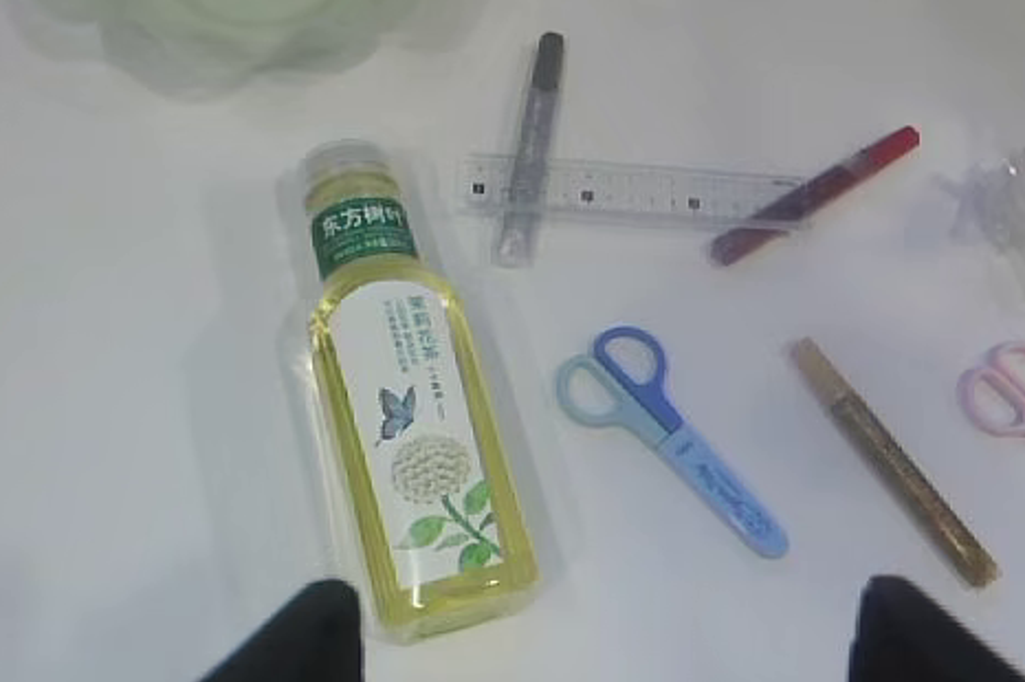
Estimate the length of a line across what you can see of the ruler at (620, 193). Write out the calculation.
Actual size ≈ 14.7 cm
Endpoints: (460, 183), (770, 204)
Size in pixels = √((770 − 460)² + (204 − 183)²) = 311 px
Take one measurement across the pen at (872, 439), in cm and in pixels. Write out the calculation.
Actual size ≈ 12.8 cm
Endpoints: (794, 344), (987, 581)
Size in pixels = √((987 − 794)² + (581 − 344)²) = 306 px
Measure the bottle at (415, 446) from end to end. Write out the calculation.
Actual size ≈ 20.2 cm
Endpoints: (329, 145), (466, 625)
Size in pixels = √((466 − 329)² + (625 − 145)²) = 499 px
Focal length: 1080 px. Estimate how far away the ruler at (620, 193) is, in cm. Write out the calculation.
Depth = focal length × actual size ÷ size in pixels = 1080 × 14.7 ÷ 311 = 51.0 cm
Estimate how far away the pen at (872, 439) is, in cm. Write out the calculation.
Depth = focal length × actual size ÷ size in pixels = 1080 × 12.8 ÷ 306 = 45.2 cm
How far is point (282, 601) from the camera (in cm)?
42.2
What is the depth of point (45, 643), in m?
0.405
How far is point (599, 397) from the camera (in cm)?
47.2
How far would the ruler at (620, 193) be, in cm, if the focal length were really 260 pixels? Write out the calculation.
Depth = focal length × actual size ÷ size in pixels = 260 × 14.7 ÷ 311 = 12.3 cm
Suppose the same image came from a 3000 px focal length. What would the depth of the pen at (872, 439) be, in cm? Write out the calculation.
Depth = focal length × actual size ÷ size in pixels = 3000 × 12.8 ÷ 306 = 125.5 cm
